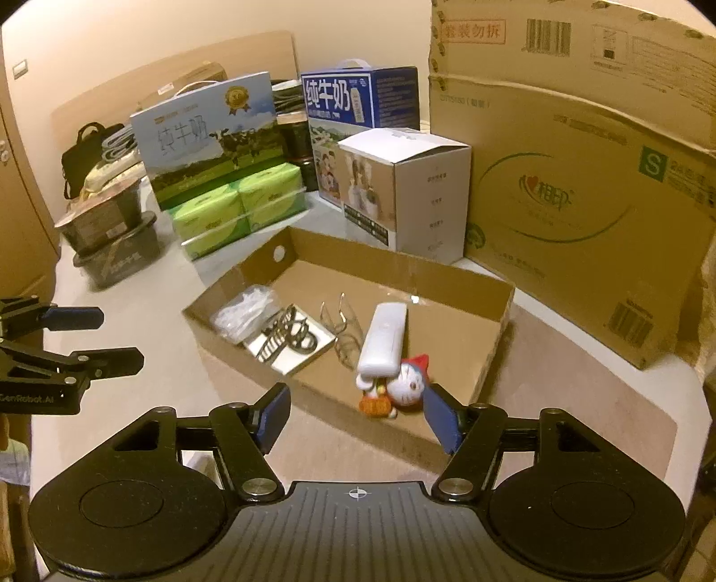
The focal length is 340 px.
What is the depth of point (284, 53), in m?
1.437
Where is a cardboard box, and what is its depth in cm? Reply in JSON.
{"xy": [403, 180], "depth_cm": 35.9}
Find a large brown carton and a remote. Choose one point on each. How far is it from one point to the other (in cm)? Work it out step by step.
Large brown carton: at (593, 205), depth ≈ 28.6 cm
Remote: at (381, 352), depth ≈ 31.2 cm
Offset across the image ≈ 28.0 cm
Depth offset = 31.2 − 28.6 = 2.6 cm
Total distance = √(offset across the image² + depth offset²) = √(28.0² + 2.6²) = 28.1 cm
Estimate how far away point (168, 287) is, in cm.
52.5
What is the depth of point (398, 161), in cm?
34.2
